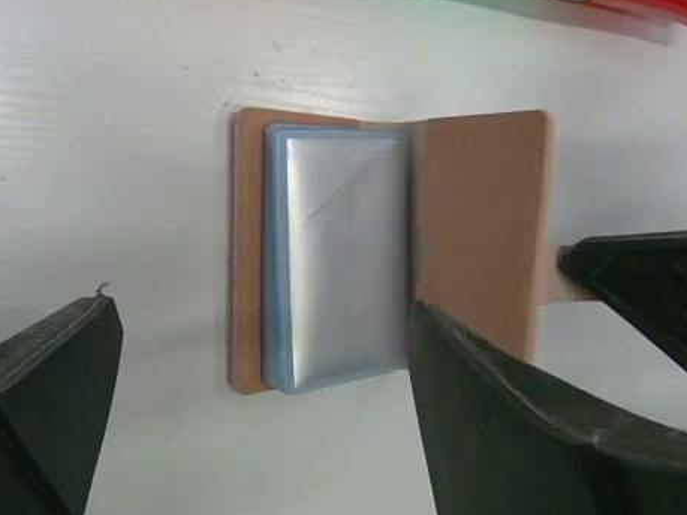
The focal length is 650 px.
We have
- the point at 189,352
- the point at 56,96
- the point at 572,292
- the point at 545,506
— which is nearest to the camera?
the point at 545,506

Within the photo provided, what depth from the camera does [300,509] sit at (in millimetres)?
262

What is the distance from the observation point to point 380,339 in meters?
0.266

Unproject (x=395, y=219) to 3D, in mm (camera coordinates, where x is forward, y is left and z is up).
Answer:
(267, -21, 16)

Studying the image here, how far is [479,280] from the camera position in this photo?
0.782ft

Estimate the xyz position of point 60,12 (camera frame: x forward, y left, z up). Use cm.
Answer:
(19.1, 8.8, 7.6)

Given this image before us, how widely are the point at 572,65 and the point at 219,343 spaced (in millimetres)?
240

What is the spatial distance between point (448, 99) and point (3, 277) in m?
0.200

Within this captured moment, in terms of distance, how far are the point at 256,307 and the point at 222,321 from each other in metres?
0.014

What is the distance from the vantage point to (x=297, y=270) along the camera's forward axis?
0.786 feet

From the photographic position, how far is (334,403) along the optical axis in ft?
0.882

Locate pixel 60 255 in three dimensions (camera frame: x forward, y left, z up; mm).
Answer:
(197, 89, 1)

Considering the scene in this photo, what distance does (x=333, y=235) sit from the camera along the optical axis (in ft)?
0.832

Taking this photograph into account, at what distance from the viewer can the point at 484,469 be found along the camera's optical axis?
94 millimetres

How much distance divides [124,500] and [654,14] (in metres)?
0.340

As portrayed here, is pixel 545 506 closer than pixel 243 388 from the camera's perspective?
Yes

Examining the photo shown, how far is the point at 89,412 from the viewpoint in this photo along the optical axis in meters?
0.124

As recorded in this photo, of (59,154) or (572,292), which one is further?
(572,292)

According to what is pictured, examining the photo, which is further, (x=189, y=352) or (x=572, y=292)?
(x=572, y=292)

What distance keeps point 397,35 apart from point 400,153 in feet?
0.175

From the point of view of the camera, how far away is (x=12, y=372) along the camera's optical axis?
9.3 centimetres

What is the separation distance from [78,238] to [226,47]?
8.6 centimetres

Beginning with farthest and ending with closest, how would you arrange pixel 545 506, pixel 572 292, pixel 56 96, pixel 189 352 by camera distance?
pixel 572 292 > pixel 189 352 > pixel 56 96 > pixel 545 506
